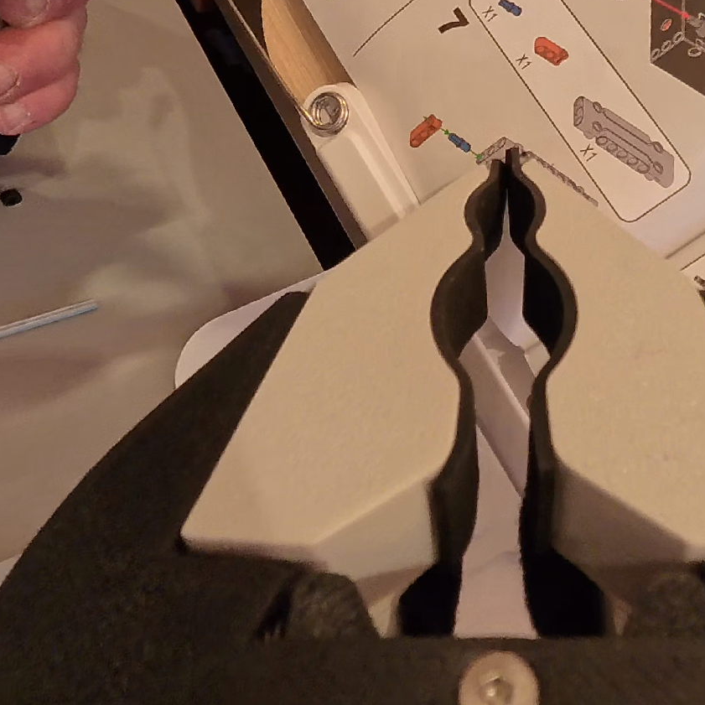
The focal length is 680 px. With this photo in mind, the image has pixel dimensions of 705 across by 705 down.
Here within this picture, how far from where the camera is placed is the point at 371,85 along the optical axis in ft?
0.540

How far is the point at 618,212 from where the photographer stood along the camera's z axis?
0.137 m

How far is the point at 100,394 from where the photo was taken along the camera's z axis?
315 mm

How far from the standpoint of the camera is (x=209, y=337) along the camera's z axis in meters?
0.327
